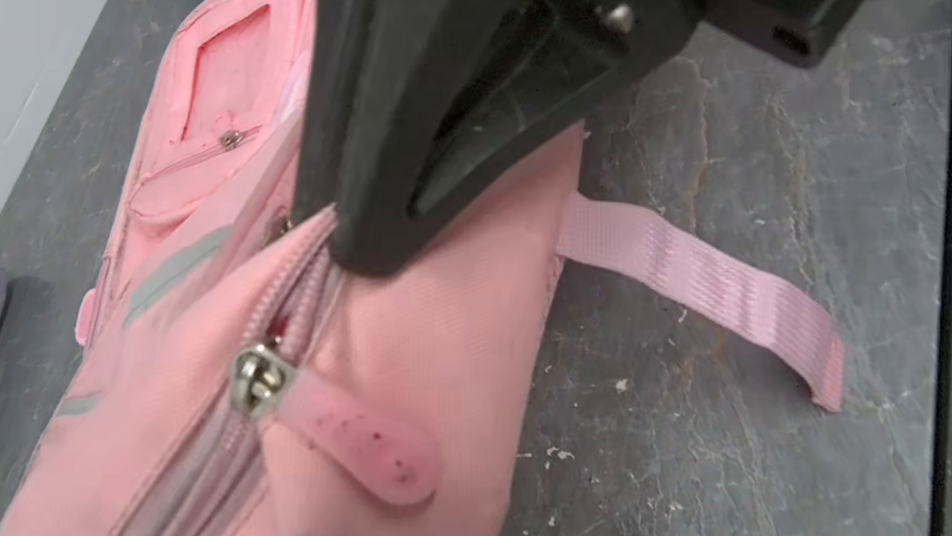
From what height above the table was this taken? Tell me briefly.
The camera is at 26.6 centimetres.

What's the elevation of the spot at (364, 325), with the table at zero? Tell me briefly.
Its height is 17.8 centimetres.

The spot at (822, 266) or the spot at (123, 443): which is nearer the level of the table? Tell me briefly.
The spot at (822, 266) is lower.

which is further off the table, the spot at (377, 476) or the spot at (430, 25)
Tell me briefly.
The spot at (430, 25) is higher.

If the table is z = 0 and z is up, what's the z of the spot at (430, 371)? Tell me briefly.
It's 16.7 centimetres up.

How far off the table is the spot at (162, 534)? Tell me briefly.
Its height is 18.3 centimetres.

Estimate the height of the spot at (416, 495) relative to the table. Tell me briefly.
It's 16.7 centimetres up.

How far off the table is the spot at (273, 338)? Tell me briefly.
Its height is 18.9 centimetres.

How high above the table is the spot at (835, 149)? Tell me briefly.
Its height is 0.0 centimetres.

